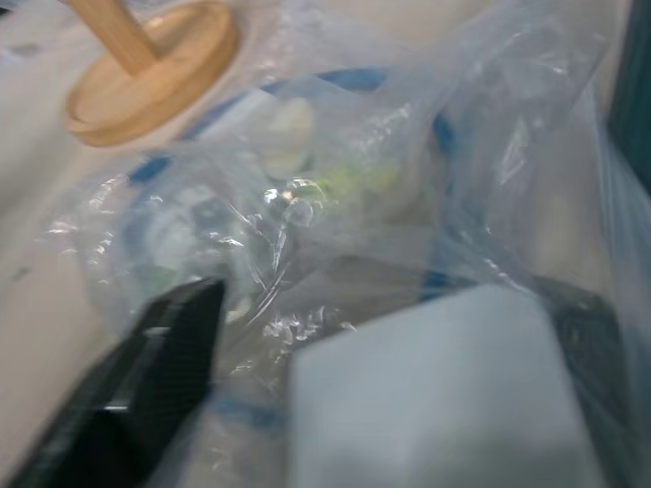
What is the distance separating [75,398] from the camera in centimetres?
6.2

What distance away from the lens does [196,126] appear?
215 mm

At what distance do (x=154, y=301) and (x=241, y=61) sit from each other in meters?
0.196

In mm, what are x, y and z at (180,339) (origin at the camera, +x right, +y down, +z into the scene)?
(-26, 18, 74)

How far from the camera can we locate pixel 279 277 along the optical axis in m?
0.116

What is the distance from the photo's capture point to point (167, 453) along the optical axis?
6.8cm

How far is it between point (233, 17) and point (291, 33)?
61mm

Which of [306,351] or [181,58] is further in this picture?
[181,58]

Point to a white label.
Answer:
(426, 395)

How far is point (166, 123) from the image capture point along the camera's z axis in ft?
0.784

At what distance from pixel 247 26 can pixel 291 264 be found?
0.199 metres

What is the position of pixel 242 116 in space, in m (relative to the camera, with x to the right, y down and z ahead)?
(-0.034, -0.057, 0.179)

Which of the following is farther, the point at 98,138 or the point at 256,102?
the point at 98,138

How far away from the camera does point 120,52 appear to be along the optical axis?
0.252 metres

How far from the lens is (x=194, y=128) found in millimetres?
214

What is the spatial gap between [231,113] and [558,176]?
5.61 inches

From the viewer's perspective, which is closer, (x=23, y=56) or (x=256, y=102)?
(x=256, y=102)

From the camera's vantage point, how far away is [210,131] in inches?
7.28
